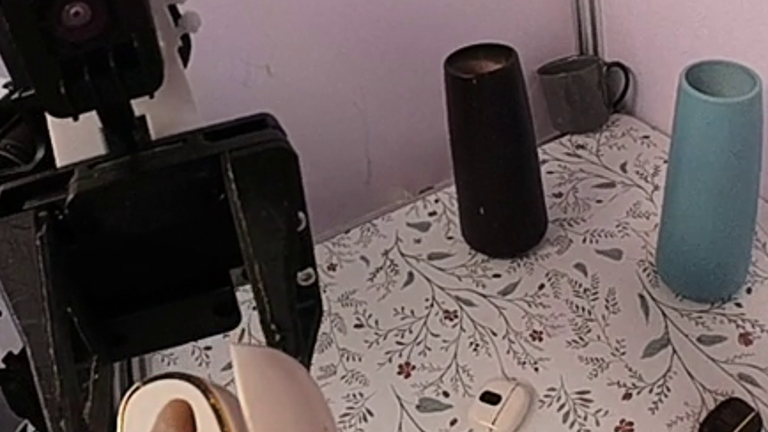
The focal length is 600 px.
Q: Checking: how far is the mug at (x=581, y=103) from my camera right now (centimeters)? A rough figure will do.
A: It's roughly 74 cm from the lens.
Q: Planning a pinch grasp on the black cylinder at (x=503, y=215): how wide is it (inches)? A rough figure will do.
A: It's about 3 in across.
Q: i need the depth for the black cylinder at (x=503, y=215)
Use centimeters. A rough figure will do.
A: The depth is 59 cm.
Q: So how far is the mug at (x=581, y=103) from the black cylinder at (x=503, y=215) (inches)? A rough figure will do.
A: The distance is about 10 in.
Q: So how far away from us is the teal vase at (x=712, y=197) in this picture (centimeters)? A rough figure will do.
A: Close to 43 cm.
